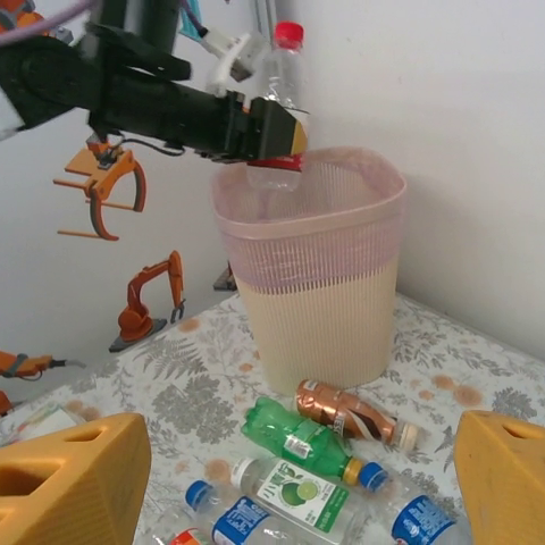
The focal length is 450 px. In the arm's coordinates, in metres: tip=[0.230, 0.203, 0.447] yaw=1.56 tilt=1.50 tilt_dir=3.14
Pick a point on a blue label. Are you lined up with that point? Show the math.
Blue label: pixel (420, 522)
Where the gripper would land, going straight down: below the picture
Offset right in the picture ≈ 0.086 m
Offset up in the picture ≈ 0.190 m
Picture right, in the arm's axes = (cos(yaw), sin(yaw)) = (cos(1.56), sin(1.56)) = (0.011, 1.000)
Picture up, in the arm's axes = (-sin(yaw), cos(yaw)) = (-1.000, 0.011)
Move = offset right * picture right + offset up * picture up = 0.086 * (0.011, 1.000) + 0.190 * (-1.000, 0.011) = (-0.189, 0.088) m
Target = tip + move = (0.230, 0.203) + (-0.189, 0.088) = (0.041, 0.291) m
Distance to move = sqrt((-0.189)^2 + 0.088^2) = 0.208 m
Lined up (within 0.02 m)? 0.208 >= 0.02, so no
